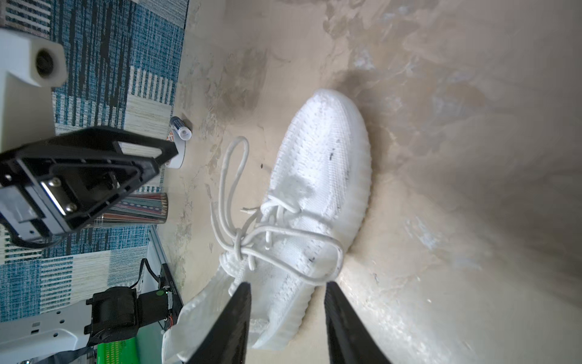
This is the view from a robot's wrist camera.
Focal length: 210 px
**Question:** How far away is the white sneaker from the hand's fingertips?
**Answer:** 0.081 m

